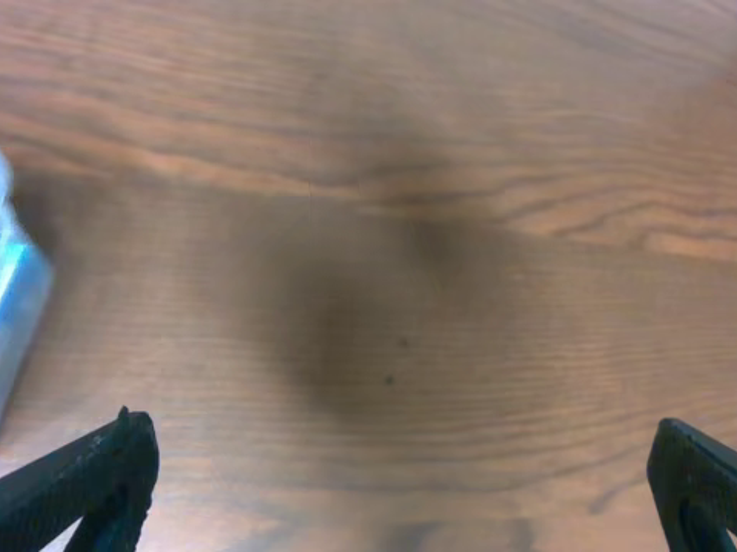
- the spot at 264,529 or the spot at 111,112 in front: The spot at 264,529.
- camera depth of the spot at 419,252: 12.5 inches.
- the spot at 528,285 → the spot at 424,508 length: 6.1 inches.
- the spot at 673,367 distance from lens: 13.1 inches.
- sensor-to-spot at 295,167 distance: 12.5 inches.
